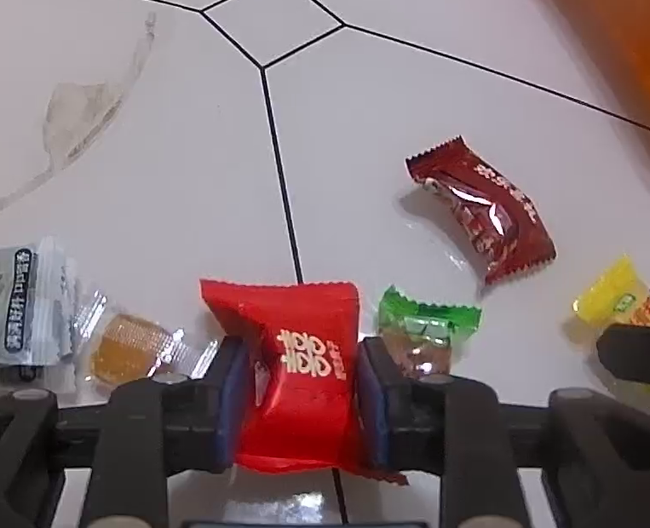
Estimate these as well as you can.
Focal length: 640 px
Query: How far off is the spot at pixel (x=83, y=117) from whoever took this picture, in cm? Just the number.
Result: 22.6
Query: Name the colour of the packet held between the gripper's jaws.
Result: The packet is bright red.
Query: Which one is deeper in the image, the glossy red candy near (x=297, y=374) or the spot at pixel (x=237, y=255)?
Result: spot at pixel (x=237, y=255)
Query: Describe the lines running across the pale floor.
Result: Thin dark lines cross the floor and meet to form a small diamond-like shape near the top.
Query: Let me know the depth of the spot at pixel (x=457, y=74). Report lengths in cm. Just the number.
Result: 25.2
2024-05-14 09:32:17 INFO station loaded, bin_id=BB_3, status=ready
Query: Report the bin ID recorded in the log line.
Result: BB_3
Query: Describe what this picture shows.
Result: A black gripper holds a small wrapped packet above a pale tiled floor, with several other wrapped sweets lying around it.
